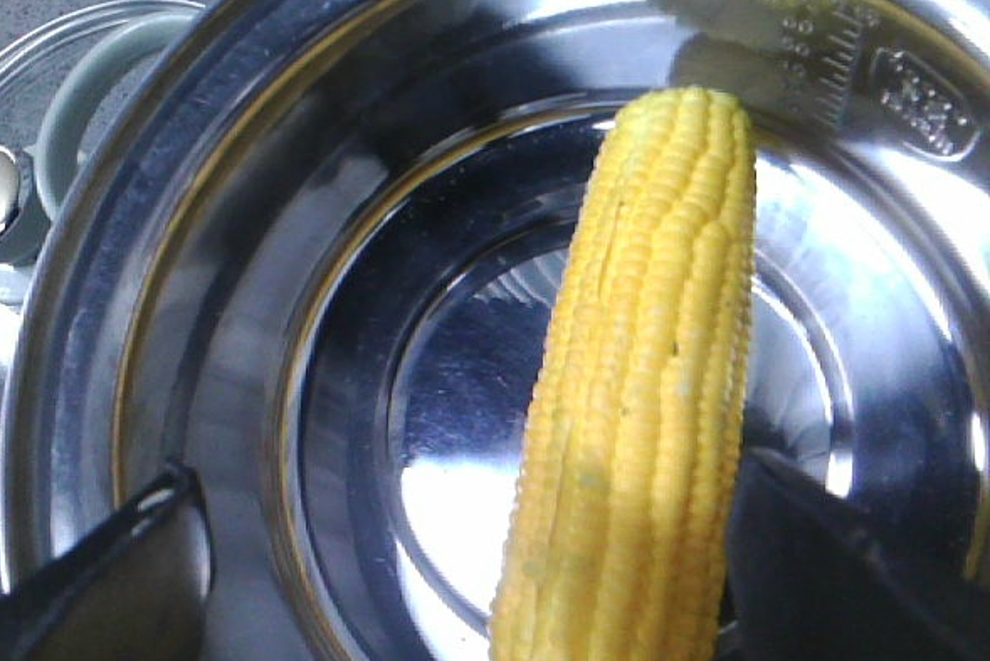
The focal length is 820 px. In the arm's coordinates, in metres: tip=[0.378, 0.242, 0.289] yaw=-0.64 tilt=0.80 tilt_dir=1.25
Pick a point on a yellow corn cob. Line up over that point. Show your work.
Yellow corn cob: at (604, 624)
Going straight down, the gripper lands at: (558, 554)
Error right in the image ≈ 0.008 m
Error up in the image ≈ -0.014 m
Image right, in the arm's axes = (cos(yaw), sin(yaw)) = (cos(-0.64), sin(-0.64)) = (0.802, -0.597)
Image up, in the arm's axes = (-sin(yaw), cos(yaw)) = (0.597, 0.802)
Move = error right · image right + error up · image up = 0.008 · (0.802, -0.597) + (-0.014) · (0.597, 0.802) = (-0.002, -0.016) m
Target = tip + move = (0.378, 0.242) + (-0.002, -0.016) = (0.376, 0.226) m
Distance to move = √((-0.002)² + (-0.016)²) = 0.016 m
Lined up before moving (within 0.02 m)? 0.016 < 0.02, so yes
